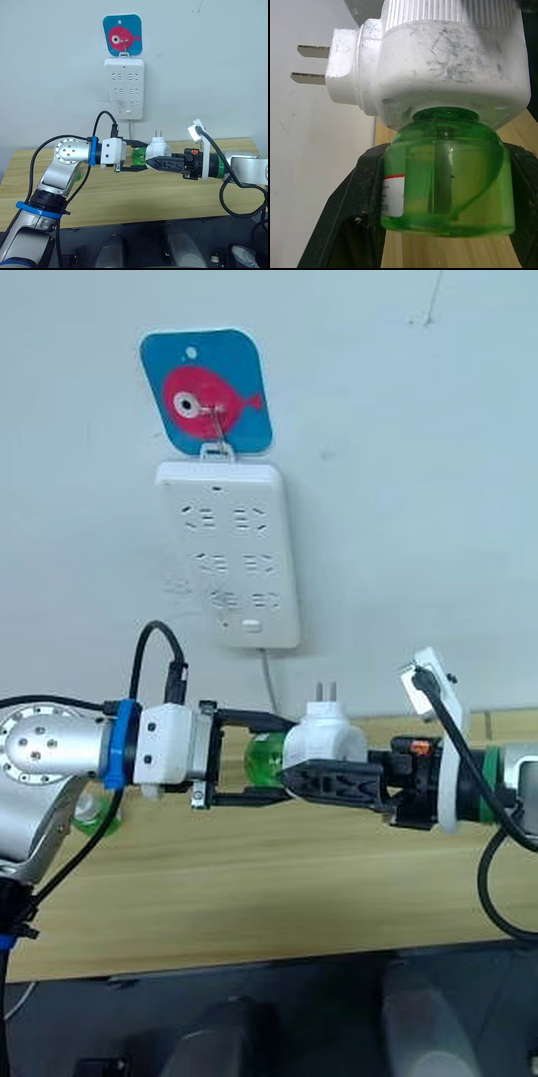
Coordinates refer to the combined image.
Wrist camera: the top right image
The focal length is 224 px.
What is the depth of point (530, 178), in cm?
6.5
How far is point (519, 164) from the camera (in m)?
0.071
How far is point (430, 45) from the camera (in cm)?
6.1
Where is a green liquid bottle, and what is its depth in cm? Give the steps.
Position in the image: (445, 173)
Endpoints: (447, 237), (452, 108)
Size in the image = sqrt((452 - 447)^2 + (237 - 108)^2) = 129 px
Actual size ≈ 3.7 cm
Depth = focal length * actual size / size in the image = 224 * 3.7 / 129 = 6.4 cm
